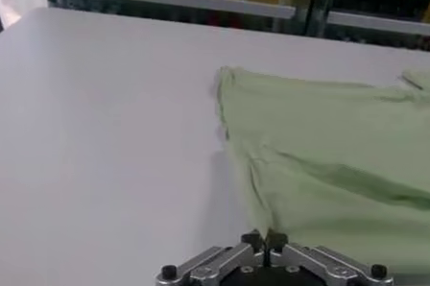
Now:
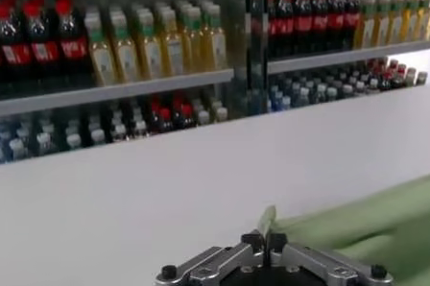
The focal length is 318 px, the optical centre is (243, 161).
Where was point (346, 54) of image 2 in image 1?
[413, 24]
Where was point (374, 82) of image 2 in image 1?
out of view
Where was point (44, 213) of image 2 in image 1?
[104, 47]
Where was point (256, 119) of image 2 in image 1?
[304, 40]
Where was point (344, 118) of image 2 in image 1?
[383, 59]
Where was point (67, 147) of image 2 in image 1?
hidden
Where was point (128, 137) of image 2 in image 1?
hidden
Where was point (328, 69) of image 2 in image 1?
[390, 40]
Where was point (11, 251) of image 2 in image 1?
[75, 61]
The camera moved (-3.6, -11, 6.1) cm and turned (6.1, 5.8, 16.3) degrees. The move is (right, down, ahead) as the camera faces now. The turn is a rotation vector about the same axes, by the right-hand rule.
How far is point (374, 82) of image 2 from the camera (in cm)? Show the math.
In image 1: out of view, so can't triangulate
Estimated depth ~ 136.0 cm
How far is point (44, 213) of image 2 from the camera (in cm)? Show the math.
In image 1: (104, 47)
Lens distortion: small
With the camera's turn undone = (104, 47) rotated by (-6.1, -5.8, -16.3) degrees = (45, 127)
Disparity in y = 127 - 213 = -86 px
Pixels from centre = 127 - 161 = -34 px
Depth = (focal length * move down - pixels from centre * move ahead) / disparity = (318 * (-11) - (-34) * 6.1) / (-86) = (-3498 - (-207.4)) / (-86) = -3290.6 / (-86) = 38.3 cm
